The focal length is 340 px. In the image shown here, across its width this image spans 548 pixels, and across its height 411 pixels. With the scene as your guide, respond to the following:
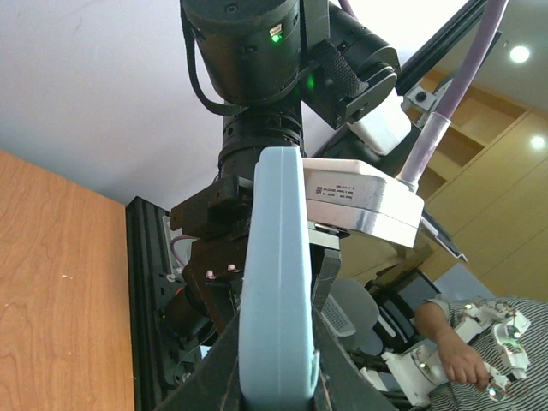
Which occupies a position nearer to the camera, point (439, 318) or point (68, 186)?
point (68, 186)

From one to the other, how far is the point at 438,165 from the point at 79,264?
3.965 meters

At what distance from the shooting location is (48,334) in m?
0.369

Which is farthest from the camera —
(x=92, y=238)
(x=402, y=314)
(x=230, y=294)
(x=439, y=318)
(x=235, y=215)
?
(x=402, y=314)

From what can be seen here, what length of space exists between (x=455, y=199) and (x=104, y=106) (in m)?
3.736

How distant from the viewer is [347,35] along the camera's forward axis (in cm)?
23.8

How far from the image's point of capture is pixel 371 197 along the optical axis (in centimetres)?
13.2

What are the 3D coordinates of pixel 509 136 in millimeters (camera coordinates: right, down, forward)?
(2516, -738, 3494)

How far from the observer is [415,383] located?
96.1 cm

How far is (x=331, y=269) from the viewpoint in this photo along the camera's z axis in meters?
0.204

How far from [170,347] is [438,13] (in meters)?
0.816

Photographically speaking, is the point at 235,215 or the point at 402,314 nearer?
the point at 235,215

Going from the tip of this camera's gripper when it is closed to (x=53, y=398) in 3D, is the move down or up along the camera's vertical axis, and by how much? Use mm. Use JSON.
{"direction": "down", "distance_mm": 154}

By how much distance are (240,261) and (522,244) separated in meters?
3.817

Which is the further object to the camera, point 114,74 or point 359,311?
point 359,311

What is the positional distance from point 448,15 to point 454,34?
0.041 m

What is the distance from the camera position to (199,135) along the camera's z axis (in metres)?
0.683

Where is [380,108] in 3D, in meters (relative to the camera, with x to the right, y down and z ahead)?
(0.114, -0.102, 0.347)

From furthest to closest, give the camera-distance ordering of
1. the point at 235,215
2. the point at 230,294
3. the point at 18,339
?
the point at 18,339, the point at 230,294, the point at 235,215

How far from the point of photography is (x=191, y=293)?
485 millimetres

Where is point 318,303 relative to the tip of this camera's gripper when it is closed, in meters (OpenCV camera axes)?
(0.026, 0.022, 0.101)

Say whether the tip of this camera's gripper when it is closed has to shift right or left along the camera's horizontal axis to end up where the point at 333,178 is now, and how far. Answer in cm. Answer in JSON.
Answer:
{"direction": "right", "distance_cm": 2.5}

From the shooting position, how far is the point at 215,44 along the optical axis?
0.529 feet

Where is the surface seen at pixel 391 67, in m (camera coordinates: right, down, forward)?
(0.089, -0.103, 0.247)

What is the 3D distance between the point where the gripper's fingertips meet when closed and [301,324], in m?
0.042

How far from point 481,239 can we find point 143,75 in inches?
142.94

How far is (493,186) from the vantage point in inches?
134.65
